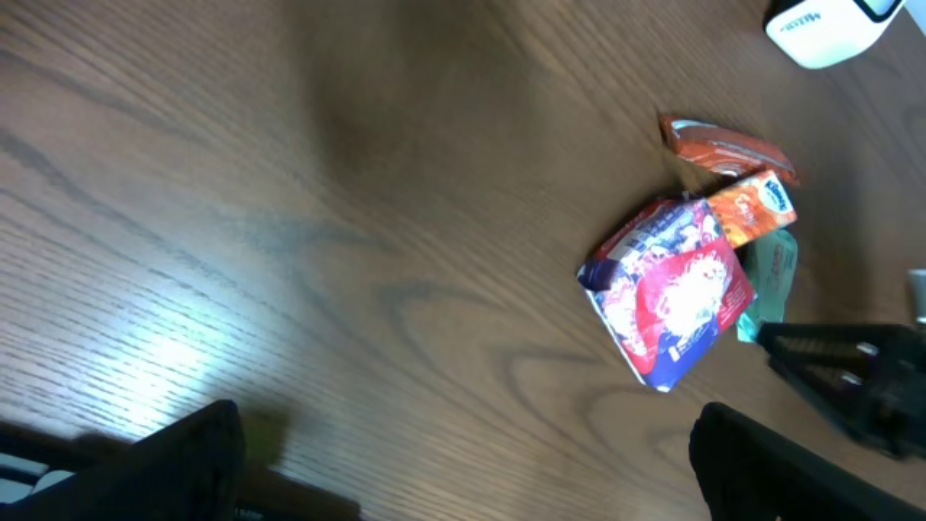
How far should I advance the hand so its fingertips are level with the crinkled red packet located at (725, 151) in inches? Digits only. 13.7
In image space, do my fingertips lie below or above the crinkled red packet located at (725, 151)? below
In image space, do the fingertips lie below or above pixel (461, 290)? below
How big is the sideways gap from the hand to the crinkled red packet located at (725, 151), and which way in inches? right by 9.1
